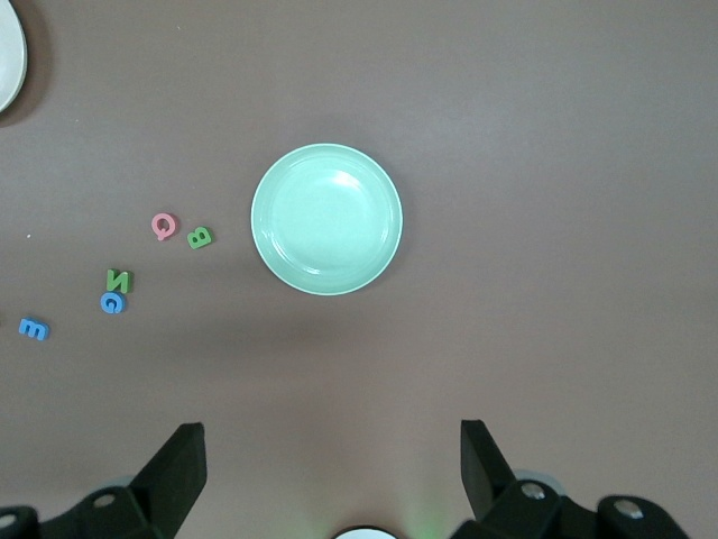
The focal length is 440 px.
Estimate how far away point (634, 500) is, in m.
0.097
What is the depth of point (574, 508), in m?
0.106
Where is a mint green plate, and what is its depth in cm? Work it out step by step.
Location: (325, 207)
Opposite edges: (251, 219), (402, 219)
Span in the image = 402 - 251 = 151 px
Physical span ≈ 19.7 cm
Distance = focal length · physical span / span in the image = 440 · 19.7 / 151 = 57.4 cm
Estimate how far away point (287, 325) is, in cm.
62.3
